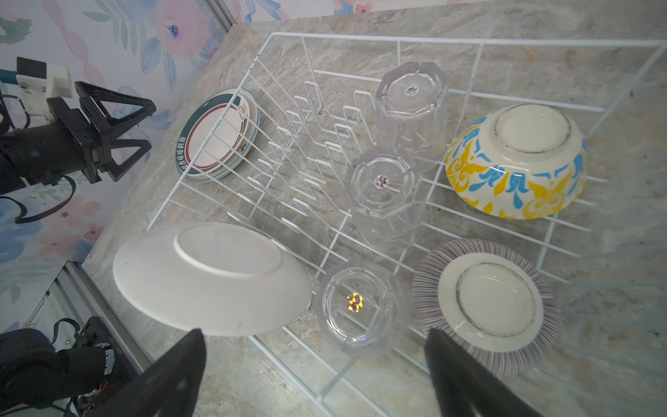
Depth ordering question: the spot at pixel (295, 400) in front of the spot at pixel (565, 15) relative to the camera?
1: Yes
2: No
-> 1: Yes
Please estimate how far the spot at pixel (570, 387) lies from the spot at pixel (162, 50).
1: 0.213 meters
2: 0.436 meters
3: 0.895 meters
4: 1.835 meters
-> 3: 0.895 meters
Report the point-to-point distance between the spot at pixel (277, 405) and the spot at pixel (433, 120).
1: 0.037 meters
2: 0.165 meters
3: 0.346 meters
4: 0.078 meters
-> 3: 0.346 meters
